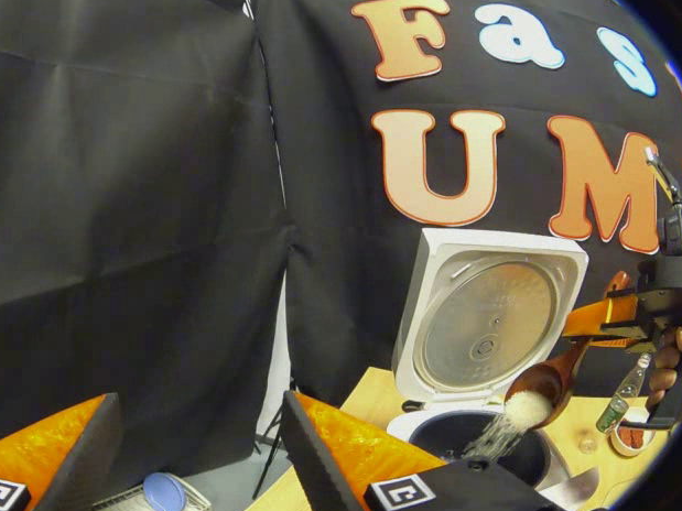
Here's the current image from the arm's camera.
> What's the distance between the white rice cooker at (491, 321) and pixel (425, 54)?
Roughly 751 mm
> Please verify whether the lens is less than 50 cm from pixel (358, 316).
Nope
